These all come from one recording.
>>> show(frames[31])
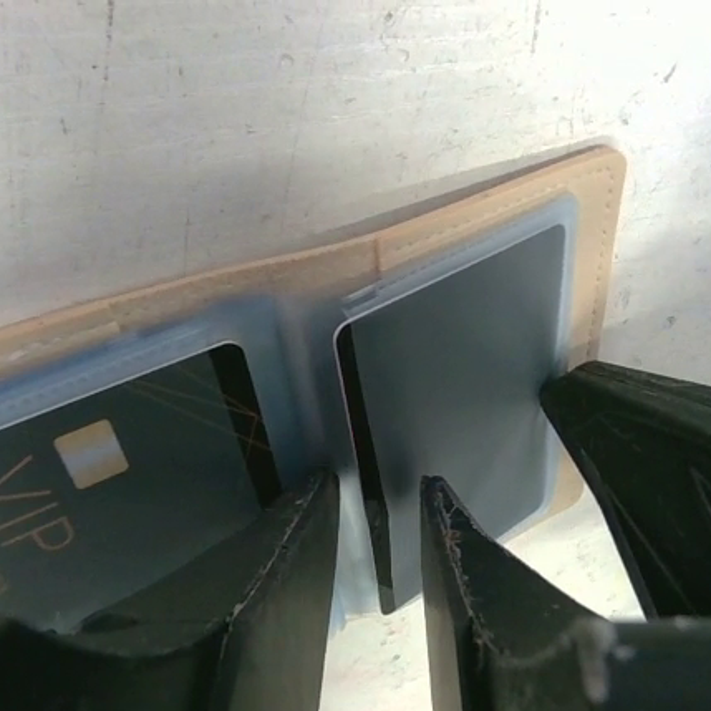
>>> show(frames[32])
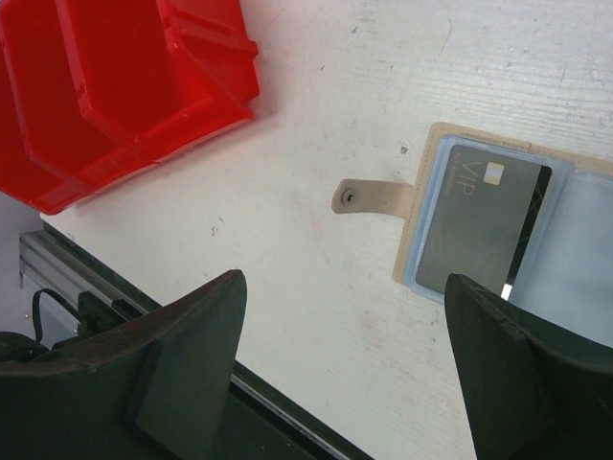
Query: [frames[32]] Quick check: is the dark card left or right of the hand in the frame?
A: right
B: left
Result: A: right
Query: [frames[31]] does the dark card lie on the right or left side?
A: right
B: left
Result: B: left
